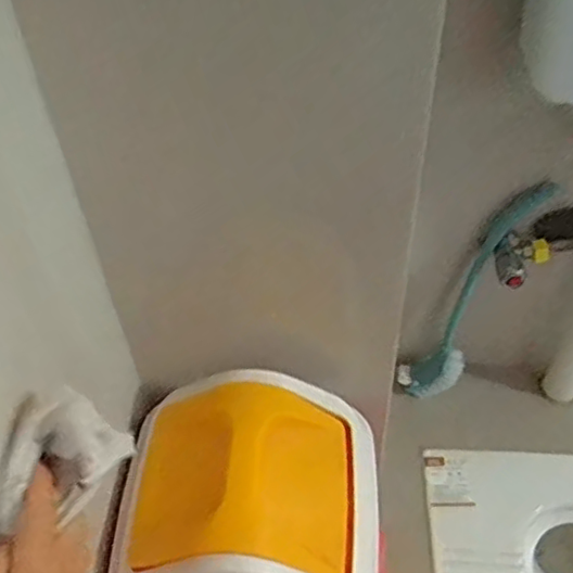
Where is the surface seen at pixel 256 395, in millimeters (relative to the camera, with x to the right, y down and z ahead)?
(-26, 95, 604)

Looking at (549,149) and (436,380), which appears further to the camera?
(436,380)

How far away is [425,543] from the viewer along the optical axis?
0.888 meters

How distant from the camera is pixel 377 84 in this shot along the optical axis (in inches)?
19.27

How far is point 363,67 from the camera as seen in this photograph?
49.4 centimetres

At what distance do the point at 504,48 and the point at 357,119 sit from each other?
21.3 centimetres

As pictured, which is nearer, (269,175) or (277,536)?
(277,536)

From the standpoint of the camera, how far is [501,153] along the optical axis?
0.805m

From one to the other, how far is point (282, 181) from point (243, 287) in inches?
5.42

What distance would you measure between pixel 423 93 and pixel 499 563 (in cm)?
67.1

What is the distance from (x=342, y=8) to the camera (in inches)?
19.07

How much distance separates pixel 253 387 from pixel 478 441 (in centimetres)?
56.6

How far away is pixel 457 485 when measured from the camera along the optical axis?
3.082 feet

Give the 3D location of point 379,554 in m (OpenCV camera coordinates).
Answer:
(0.079, 0.228, 0.594)

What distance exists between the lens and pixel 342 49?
0.502 metres

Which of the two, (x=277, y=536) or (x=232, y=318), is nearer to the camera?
(x=277, y=536)

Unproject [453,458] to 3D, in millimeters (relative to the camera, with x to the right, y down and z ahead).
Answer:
(231, 238, 963)

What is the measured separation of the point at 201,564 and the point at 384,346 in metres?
0.259

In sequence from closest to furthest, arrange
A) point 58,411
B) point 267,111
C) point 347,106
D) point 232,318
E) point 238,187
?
point 58,411
point 347,106
point 267,111
point 238,187
point 232,318

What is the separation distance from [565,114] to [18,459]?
540 mm

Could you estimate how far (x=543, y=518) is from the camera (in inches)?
36.95

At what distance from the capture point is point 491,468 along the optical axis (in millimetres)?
953

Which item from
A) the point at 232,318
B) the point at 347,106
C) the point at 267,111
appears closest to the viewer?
the point at 347,106
